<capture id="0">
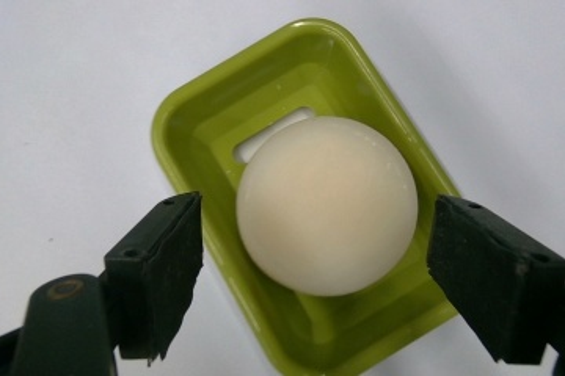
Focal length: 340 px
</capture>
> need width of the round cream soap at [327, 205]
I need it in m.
0.064 meters
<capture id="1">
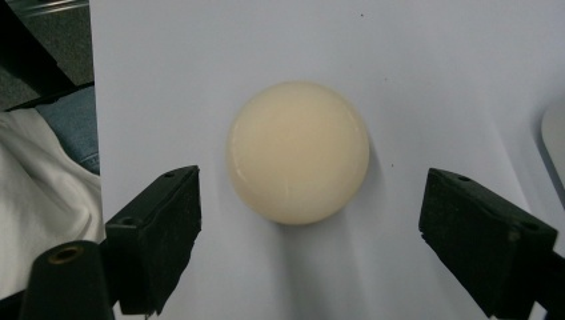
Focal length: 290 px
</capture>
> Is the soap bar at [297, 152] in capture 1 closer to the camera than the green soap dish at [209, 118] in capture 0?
yes
